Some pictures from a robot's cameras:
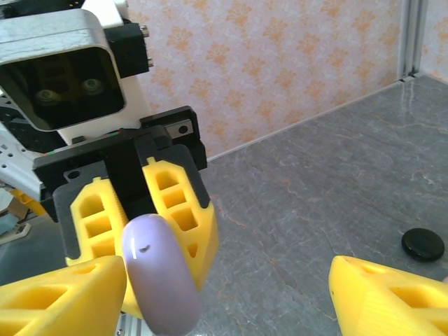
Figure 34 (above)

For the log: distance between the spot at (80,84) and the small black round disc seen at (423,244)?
44.5cm
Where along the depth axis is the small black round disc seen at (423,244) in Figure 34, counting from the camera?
37.4cm
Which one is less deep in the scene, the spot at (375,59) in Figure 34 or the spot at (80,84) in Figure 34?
The spot at (80,84) in Figure 34
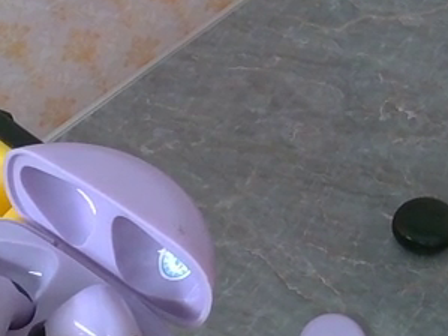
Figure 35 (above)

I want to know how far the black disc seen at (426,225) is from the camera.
46.5cm
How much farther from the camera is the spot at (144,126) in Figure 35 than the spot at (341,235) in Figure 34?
22.2cm
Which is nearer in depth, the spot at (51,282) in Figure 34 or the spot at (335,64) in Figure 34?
The spot at (51,282) in Figure 34
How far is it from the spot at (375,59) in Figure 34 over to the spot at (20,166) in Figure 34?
82.4cm
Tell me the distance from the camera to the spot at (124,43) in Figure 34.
12.0cm
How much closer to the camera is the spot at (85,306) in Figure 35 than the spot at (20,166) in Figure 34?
29.7cm
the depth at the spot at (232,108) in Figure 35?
64.5cm
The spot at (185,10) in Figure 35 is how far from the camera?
82.3cm
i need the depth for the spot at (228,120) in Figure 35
63.4cm
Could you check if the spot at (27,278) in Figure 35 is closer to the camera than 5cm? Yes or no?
No
